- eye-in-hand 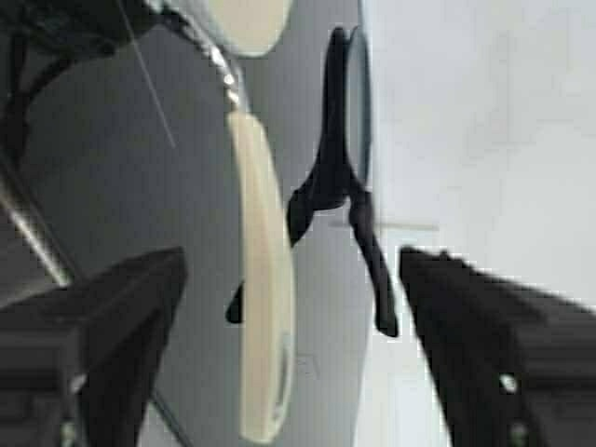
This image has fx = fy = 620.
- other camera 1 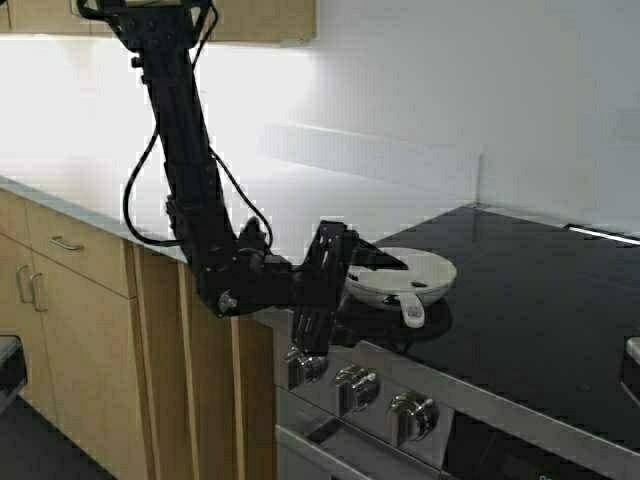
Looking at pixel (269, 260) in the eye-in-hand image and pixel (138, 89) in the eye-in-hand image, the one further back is pixel (138, 89) in the eye-in-hand image.
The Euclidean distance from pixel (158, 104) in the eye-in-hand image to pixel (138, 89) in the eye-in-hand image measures 0.016 m.
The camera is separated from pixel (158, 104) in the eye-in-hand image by 0.233 m.
